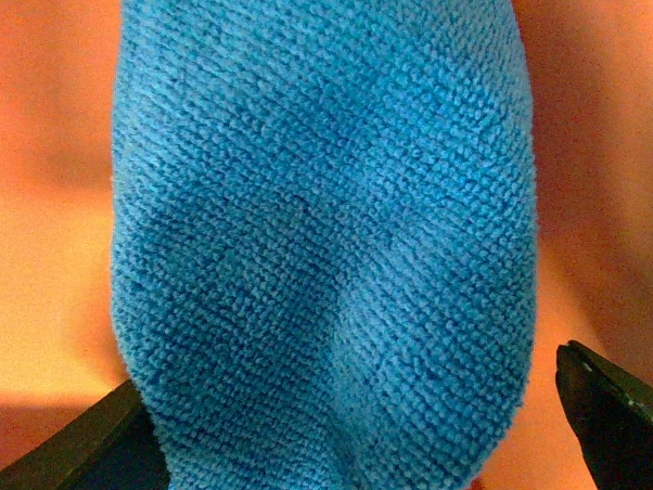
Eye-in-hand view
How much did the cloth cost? I can't tell its price from a photo.
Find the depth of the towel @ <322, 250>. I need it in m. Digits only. 0.079
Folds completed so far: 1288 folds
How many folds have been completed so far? 1288 folds
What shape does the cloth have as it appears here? A long, rounded, folded strip
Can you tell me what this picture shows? A close-up of a blue, textured cloth hanging in front of a blurry orange background, with dark gripper fingers at the lower corners.
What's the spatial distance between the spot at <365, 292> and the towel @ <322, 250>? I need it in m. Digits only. 0.011
